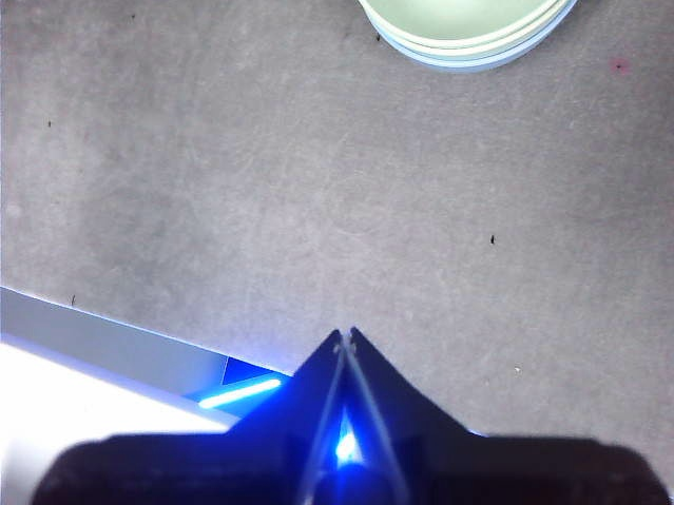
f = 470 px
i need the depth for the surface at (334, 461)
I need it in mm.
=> About 111 millimeters from the camera.
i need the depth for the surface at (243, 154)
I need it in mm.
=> About 375 millimeters from the camera.
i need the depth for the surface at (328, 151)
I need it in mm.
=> About 355 millimeters from the camera.
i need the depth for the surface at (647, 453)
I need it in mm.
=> About 292 millimeters from the camera.
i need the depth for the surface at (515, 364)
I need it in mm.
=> About 315 millimeters from the camera.
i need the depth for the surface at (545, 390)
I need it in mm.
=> About 309 millimeters from the camera.
